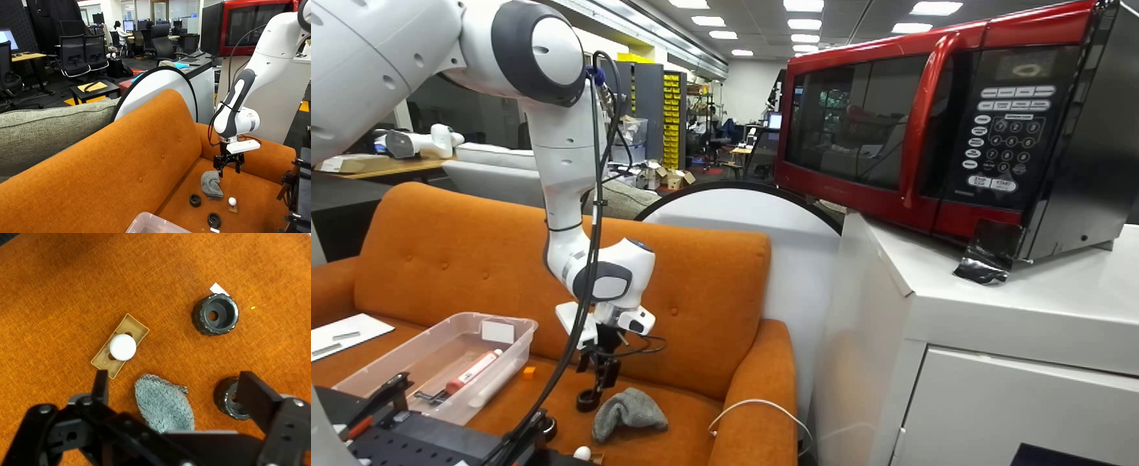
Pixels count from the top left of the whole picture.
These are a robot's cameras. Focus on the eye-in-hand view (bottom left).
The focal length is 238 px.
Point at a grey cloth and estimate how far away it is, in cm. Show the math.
Position in the image: (163, 404)
Opposite edges: (137, 405), (187, 400)
Size in the image = sqrt((187 - 137)^2 + (405 - 400)^2) = 50 px
Real size ≈ 6.8 cm
Depth = focal length * real size / size in the image = 238 * 6.8 / 50 = 32.4 cm
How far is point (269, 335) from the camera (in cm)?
37.1
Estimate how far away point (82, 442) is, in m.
0.116
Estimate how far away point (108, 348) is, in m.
0.351
